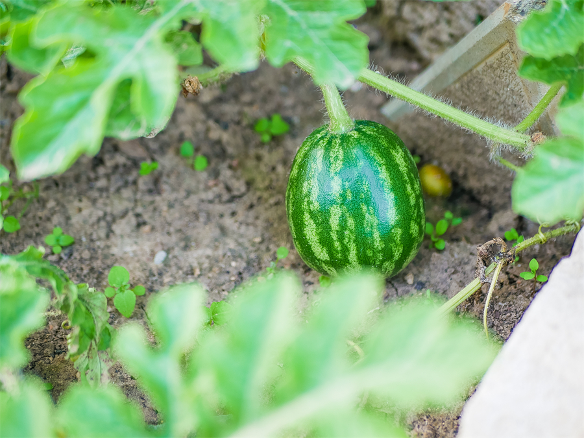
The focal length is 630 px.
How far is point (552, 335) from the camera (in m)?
0.281
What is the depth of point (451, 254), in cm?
43.6
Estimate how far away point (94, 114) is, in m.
0.261
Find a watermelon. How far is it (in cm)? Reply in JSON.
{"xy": [355, 200], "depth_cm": 38.3}
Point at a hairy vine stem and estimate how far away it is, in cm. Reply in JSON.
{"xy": [444, 110], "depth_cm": 37.4}
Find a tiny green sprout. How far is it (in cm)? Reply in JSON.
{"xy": [122, 291], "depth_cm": 40.7}
